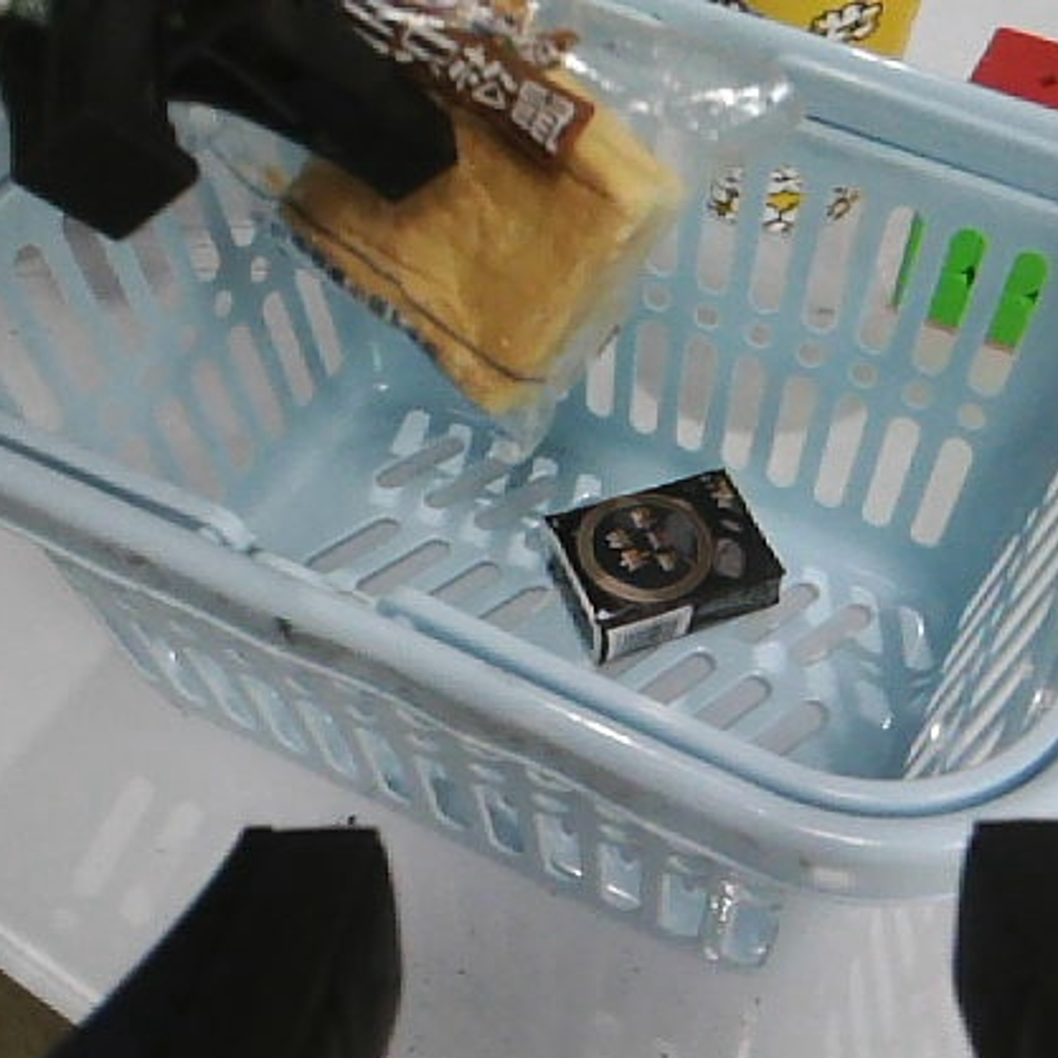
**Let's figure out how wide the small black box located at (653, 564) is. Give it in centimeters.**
Around 7 cm across.

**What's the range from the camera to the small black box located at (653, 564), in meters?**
It's about 0.44 m away.

